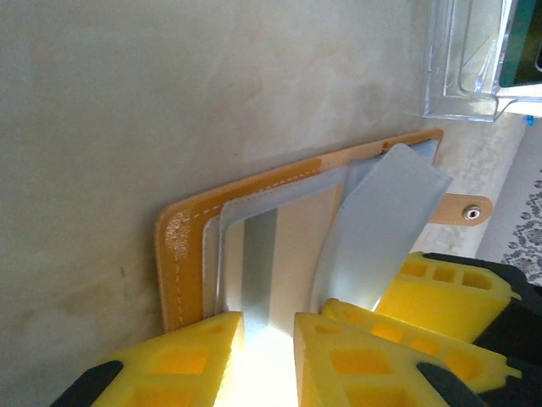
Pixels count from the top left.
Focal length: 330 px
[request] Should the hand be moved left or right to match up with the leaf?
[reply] Right.
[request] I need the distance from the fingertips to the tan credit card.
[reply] 2.5 centimetres.
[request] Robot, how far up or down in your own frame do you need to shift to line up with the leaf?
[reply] 0.8 centimetres up.
